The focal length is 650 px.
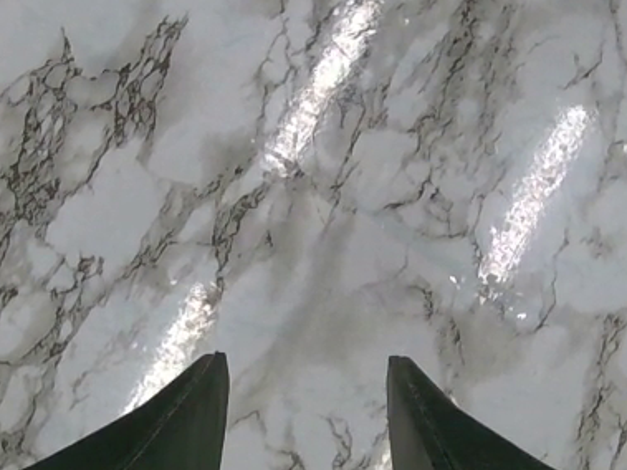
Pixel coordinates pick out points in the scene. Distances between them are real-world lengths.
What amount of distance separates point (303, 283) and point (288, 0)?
13.9 cm

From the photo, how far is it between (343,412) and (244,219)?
0.347 ft

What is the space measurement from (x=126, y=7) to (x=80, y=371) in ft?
0.573

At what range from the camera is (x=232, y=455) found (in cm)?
30.5

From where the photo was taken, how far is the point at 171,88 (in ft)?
1.048

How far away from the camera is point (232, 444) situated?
306 millimetres

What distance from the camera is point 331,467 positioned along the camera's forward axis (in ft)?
1.011

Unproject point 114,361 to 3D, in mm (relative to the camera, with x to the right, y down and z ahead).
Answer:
(-94, 60, 305)

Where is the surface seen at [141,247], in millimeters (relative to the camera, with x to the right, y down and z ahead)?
(-82, 6, 311)

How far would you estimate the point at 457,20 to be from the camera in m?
0.333

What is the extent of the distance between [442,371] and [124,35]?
224 millimetres

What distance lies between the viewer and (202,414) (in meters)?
0.113

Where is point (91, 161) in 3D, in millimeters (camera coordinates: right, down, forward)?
(-105, -34, 313)

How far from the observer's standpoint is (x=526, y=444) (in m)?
0.317

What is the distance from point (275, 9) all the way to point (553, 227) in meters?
0.176

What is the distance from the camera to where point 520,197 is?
0.328m

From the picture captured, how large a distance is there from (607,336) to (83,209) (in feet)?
0.880

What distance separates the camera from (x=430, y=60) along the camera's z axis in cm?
33.0
